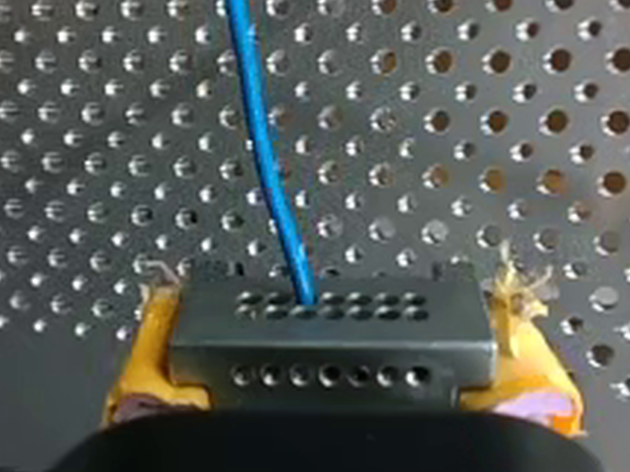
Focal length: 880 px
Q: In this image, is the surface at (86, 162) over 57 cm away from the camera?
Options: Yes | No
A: No
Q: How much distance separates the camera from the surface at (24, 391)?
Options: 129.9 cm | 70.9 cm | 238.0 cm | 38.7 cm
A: 38.7 cm
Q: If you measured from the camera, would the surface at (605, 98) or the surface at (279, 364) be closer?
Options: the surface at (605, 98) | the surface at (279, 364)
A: the surface at (279, 364)
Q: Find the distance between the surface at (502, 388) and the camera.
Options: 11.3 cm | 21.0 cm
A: 11.3 cm
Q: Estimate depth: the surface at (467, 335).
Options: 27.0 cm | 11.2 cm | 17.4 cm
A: 11.2 cm
